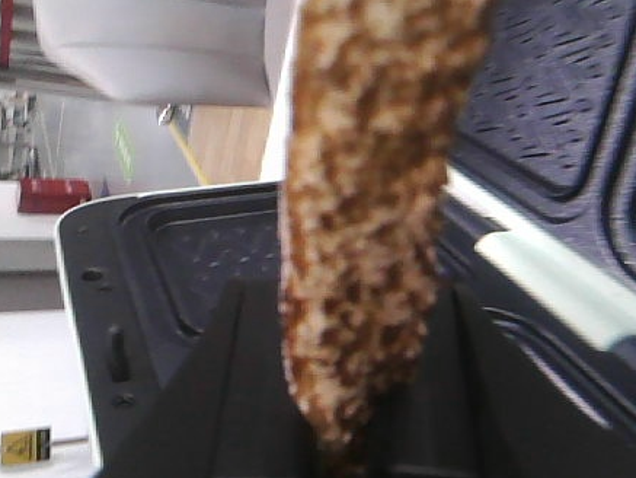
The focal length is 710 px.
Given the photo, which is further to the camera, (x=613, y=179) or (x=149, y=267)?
(x=149, y=267)

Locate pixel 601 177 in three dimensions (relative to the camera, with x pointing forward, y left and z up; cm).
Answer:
(26.5, -10.7, 2.3)

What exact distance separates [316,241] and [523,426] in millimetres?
29

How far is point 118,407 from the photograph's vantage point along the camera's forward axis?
0.693 feet

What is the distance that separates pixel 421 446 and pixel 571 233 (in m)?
0.218

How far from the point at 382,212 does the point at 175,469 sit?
32 mm

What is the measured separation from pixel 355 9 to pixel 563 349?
216 mm

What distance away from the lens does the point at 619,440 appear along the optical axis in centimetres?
7.7

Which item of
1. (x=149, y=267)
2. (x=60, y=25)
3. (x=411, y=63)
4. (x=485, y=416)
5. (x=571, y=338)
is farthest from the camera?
(x=60, y=25)

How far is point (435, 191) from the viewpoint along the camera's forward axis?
70mm

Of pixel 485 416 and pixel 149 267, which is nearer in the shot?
pixel 485 416

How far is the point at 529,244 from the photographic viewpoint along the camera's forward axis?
0.299 meters

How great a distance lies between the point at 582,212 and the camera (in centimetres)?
27.5

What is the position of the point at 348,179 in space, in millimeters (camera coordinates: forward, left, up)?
(68, -3, 6)

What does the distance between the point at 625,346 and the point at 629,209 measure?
0.048 m

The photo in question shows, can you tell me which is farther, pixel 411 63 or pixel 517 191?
pixel 517 191

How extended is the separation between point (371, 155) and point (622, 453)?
1.57 inches

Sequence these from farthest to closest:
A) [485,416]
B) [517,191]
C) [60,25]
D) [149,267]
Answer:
[60,25] → [517,191] → [149,267] → [485,416]

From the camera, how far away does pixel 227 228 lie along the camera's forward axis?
0.324 meters

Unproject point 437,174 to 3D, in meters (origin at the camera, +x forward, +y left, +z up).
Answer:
(0.069, -0.012, 0.006)

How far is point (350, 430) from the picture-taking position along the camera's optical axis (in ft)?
0.289

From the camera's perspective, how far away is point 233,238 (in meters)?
0.316

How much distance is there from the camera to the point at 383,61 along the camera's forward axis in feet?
0.201
